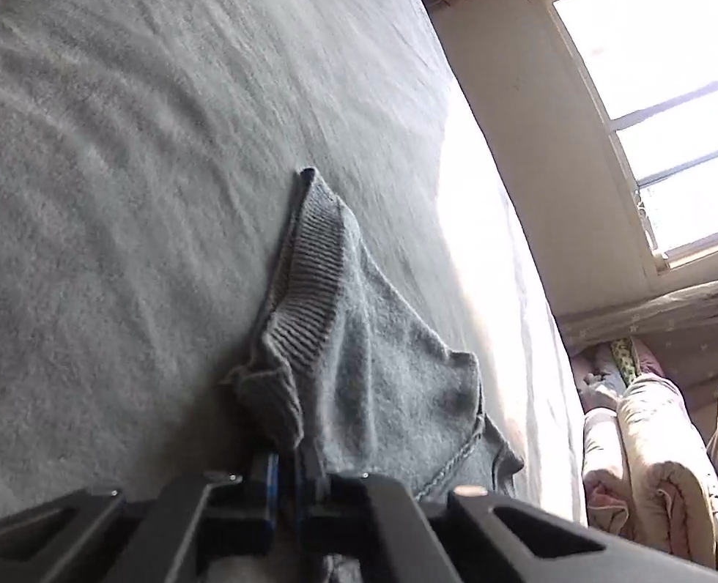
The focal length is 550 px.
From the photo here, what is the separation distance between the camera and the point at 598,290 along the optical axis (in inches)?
91.63

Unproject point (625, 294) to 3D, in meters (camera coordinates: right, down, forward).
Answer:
(1.222, 0.002, 2.290)

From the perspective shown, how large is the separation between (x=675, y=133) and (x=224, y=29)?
2650 millimetres

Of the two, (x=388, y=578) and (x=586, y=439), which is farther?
(x=586, y=439)

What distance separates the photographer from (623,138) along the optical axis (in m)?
2.312

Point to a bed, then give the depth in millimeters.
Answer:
[9,215], 97 millimeters

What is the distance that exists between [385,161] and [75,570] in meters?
0.347

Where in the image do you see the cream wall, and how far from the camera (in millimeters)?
[508, 47], 2220 millimeters

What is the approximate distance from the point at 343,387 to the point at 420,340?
0.382ft

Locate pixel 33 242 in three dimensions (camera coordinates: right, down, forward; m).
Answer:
(-0.068, -0.011, 0.101)

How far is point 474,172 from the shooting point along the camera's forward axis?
86.8 cm

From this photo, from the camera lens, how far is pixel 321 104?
0.297 meters

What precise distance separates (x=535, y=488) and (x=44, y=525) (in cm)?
53.9

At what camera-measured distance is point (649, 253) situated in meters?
2.233

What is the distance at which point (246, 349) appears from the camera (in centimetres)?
15.6

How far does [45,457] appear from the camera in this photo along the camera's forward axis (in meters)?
0.088

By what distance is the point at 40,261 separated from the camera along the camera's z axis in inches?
3.99

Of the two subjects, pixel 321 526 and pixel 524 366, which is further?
pixel 524 366

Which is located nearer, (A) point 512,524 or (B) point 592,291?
(A) point 512,524

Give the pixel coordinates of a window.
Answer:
(705, 91)
